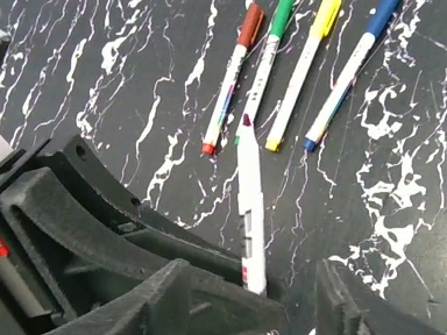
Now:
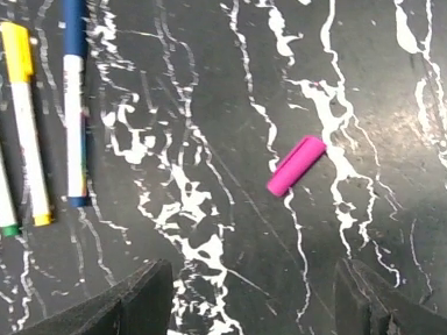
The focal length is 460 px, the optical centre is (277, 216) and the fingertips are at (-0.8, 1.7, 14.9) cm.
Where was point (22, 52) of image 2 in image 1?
[329, 18]
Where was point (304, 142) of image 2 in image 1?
out of view
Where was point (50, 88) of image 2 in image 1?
[335, 53]
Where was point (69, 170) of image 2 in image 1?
[316, 119]
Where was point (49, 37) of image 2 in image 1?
[354, 16]
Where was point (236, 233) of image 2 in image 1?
[431, 232]
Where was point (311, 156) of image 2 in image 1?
out of view
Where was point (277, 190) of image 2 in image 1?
out of view
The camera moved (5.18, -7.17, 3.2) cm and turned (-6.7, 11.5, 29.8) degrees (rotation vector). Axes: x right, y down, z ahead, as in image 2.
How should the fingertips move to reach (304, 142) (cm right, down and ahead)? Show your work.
In image 1: out of view, so can't triangulate
Depth by eye ≈ 26.5 cm
Right of the camera = (x − centre x) × depth ÷ focal length = (304 − 277) × 26.5 ÷ 460 = 1.6 cm
Down from the camera = (y − centre y) × depth ÷ focal length = (142 − 216) × 26.5 ÷ 460 = -4.3 cm
Offset = (right, down, depth) − fingertips = (1.6, -4.3, 26.5) − (-0.8, 1.7, 14.9) = (2.4, -6.0, 11.6) cm
Would the fingertips close on that exact spot? no
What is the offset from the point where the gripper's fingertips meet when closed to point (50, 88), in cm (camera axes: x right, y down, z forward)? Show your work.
In image 1: (335, 53)
Lens distortion: small
Without the rotation = (335, 53) rotated by (6.7, -11.5, -29.8) degrees = (138, 5)
Shift in x = 138 − 50 = 88 px
Pixels from centre = 138 − 277 = -139 px
Depth = (focal length × move right − pixels from centre × move ahead) ÷ shift = (460 × 5.18 − (-139) × 3.2) ÷ 88 = (2382.8 − (-444.8)) ÷ 88 = 2827.6 ÷ 88 = 32.1 cm
Right of the camera ≈ -16.1 cm
Down from the camera ≈ -8.9 cm
Offset = (right, down, depth) − fingertips = (-16.1, -8.9, 32.1) − (-0.8, 1.7, 14.9) = (-15.3, -10.6, 17.2) cm
Would the fingertips close on that exact spot? no
